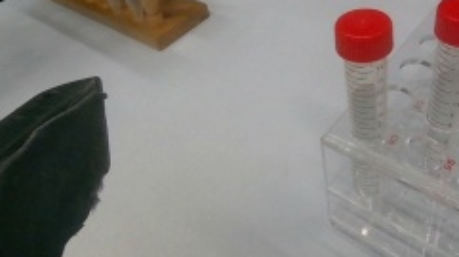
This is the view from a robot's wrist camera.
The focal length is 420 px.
Query: Please estimate how far the wooden tube rack at pixel column 172, row 12 lies from the red cap at pixel column 362, row 27. Reply in plain English.
Result: About 293 millimeters.
Query: the red cap at pixel column 362, row 27 vs the wooden tube rack, which is further away
Reply in plain English.
Result: Farther: the wooden tube rack
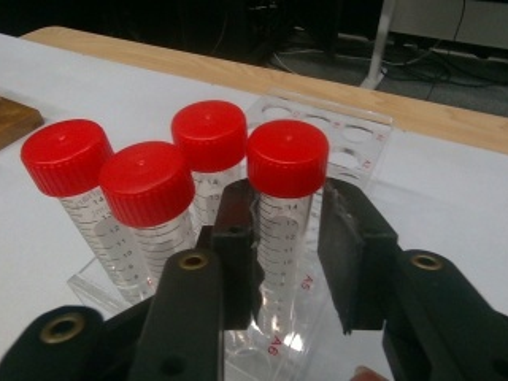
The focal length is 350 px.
Query: Please estimate how far the red cap at pixel column 67, row 150 lies from the red-capped test tube at pixel column 146, row 184. Reply in plain English.
Result: About 26 millimeters.
